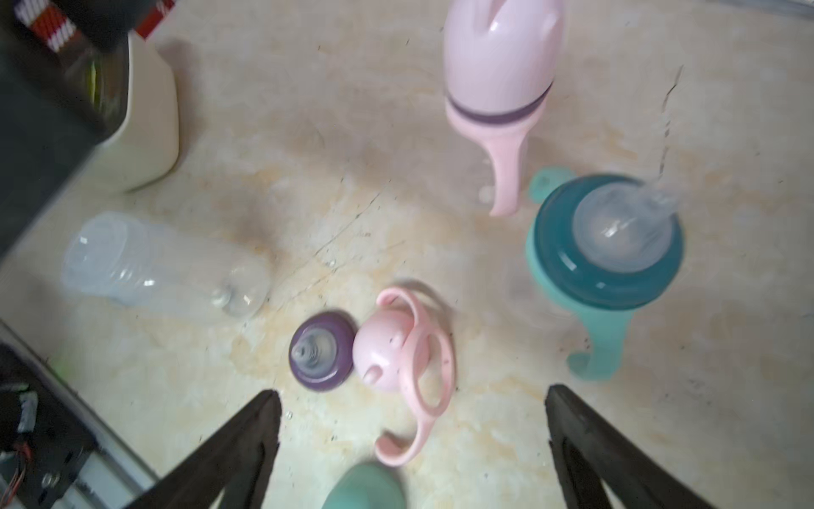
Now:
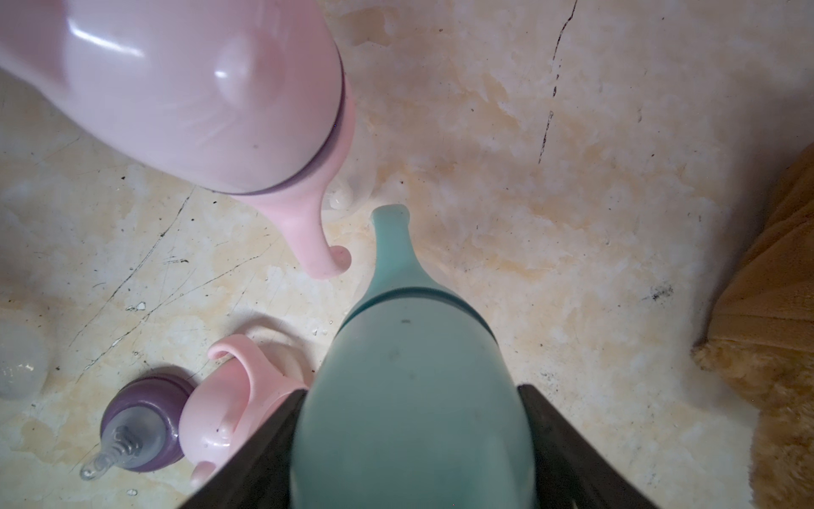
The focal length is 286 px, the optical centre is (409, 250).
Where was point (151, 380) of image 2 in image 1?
[331, 315]
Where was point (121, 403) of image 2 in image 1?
[311, 324]
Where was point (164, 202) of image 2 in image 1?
[362, 196]
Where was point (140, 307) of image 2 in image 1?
[331, 263]
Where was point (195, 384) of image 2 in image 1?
[356, 329]
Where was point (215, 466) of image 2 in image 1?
[383, 372]
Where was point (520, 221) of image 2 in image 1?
hidden
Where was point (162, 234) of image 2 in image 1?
[357, 216]
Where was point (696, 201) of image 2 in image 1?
out of view
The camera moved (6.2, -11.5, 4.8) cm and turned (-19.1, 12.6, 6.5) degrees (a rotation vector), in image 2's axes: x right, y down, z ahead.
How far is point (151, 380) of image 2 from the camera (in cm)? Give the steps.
In image 1: (331, 315)
Lens distortion: small, but non-square pixels can throw off triangulation
Depth ≈ 22.0 cm
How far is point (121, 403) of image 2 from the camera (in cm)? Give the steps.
In image 1: (311, 324)
Lens distortion: small, but non-square pixels can throw off triangulation
Depth ≈ 21.0 cm
